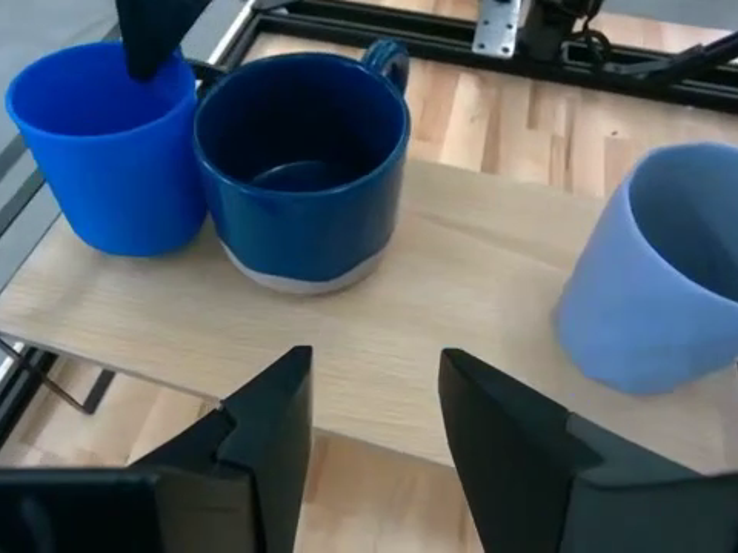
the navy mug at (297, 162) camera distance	32.3 cm
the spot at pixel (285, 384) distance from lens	8.3 cm
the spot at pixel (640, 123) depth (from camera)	60.9 cm
